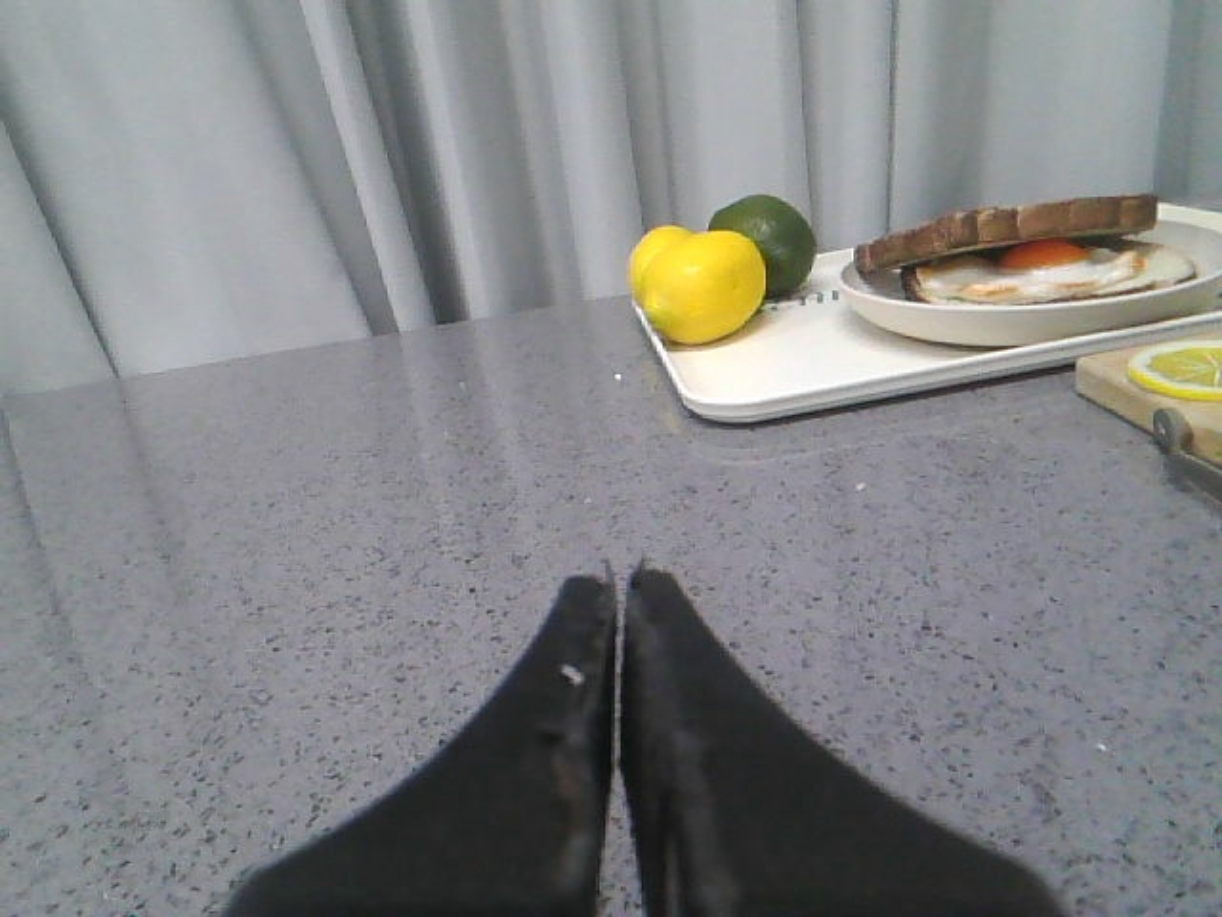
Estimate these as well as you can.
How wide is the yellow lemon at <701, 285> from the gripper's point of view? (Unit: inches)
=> 3.0 inches
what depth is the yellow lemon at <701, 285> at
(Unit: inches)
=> 20.7 inches
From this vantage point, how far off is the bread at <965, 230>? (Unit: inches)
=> 18.5 inches
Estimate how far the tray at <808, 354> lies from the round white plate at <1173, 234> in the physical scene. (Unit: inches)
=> 8.5 inches
